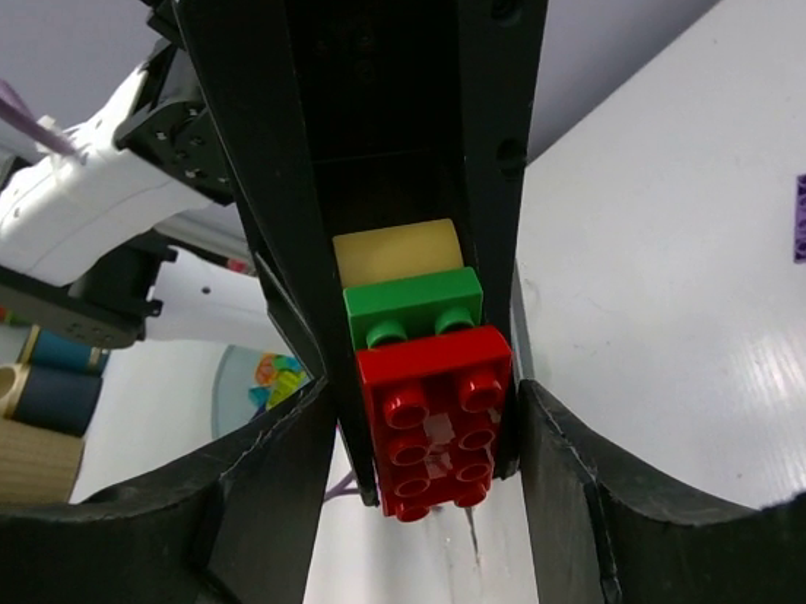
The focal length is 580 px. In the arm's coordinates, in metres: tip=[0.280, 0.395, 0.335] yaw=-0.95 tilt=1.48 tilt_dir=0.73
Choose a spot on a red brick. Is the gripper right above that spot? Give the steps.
Red brick: at (432, 422)
Spot straight below the gripper: (426, 387)
Gap right in the picture ≈ 0.012 m
Gap up in the picture ≈ -0.016 m
Picture right, in the arm's axes = (cos(yaw), sin(yaw)) = (cos(-0.95), sin(-0.95)) = (0.582, -0.813)
Picture up, in the arm's axes = (-sin(yaw), cos(yaw)) = (0.813, 0.582)
Move = gap right × picture right + gap up × picture up = 0.012 × (0.582, -0.813) + (-0.016) × (0.813, 0.582) = (-0.006, -0.019) m
Target = tip + move = (0.280, 0.395) + (-0.006, -0.019) = (0.274, 0.376) m
Distance to move = √((-0.006)² + (-0.019)²) = 0.01992 m
Lined up (within 0.02 m)? 0.01992 < 0.02, so yes
